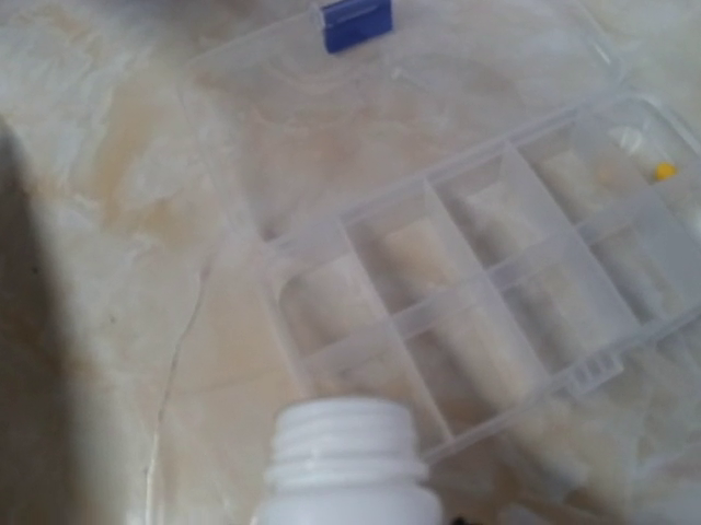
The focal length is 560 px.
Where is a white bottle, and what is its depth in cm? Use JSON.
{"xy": [346, 467], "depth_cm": 8.4}
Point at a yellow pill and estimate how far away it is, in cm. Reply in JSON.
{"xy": [665, 170], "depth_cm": 15.5}
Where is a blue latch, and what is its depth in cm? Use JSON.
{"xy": [354, 22], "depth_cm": 18.1}
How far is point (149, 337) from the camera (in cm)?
15.7
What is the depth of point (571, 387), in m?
0.134
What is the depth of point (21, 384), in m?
0.156
